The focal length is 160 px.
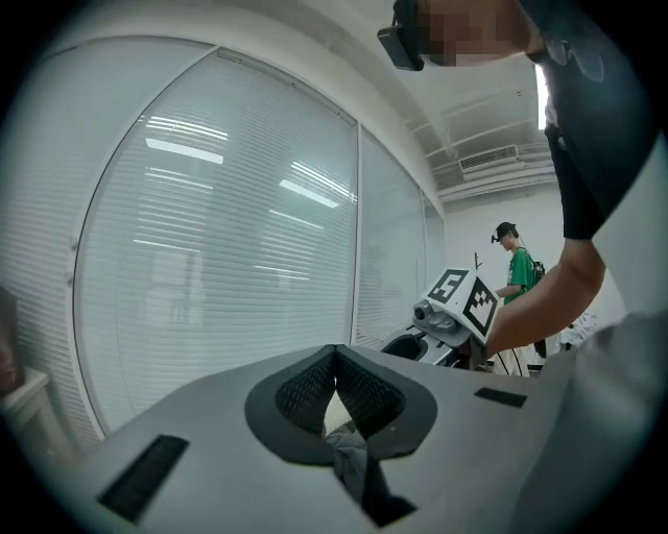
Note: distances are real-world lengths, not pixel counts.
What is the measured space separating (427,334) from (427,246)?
169.9 cm

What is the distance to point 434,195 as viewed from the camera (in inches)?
80.01

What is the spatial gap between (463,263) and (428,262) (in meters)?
1.209

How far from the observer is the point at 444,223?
229.0 centimetres

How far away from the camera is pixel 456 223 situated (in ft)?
7.492

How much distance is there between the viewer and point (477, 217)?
205.7cm

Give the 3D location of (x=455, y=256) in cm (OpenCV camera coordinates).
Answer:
(200.0, -20.0, 223.1)

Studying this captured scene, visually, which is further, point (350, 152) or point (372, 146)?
point (372, 146)

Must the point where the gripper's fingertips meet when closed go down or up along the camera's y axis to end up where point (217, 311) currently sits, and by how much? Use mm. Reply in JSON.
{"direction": "down", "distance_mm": 85}

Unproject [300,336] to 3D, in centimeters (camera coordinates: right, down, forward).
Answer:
(-14.3, 28.3, 61.4)

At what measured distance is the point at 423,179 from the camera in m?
1.722

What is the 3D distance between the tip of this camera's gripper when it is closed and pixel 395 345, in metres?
0.146

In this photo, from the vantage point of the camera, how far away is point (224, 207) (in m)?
0.448

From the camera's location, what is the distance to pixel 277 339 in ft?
1.807

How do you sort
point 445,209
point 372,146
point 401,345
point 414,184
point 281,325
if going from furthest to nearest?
point 445,209 → point 414,184 → point 372,146 → point 281,325 → point 401,345

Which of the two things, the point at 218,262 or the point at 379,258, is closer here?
the point at 218,262

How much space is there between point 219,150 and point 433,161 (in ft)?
9.883

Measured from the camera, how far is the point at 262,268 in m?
0.532

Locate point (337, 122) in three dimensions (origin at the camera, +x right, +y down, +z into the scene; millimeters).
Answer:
(19, -958, 814)

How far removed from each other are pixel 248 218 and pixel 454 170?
3.172 meters

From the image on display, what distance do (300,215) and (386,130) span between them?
145.1 cm

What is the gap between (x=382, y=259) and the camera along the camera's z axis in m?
0.979

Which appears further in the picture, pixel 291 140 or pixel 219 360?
pixel 291 140

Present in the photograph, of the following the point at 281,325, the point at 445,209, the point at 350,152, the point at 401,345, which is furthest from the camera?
the point at 445,209

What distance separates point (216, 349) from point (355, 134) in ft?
4.650

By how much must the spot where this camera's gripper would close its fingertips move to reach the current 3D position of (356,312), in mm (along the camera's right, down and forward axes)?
(103, 174, 674)

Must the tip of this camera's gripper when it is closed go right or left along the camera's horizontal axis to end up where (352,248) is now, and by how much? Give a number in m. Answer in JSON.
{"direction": "right", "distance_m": 0.083}
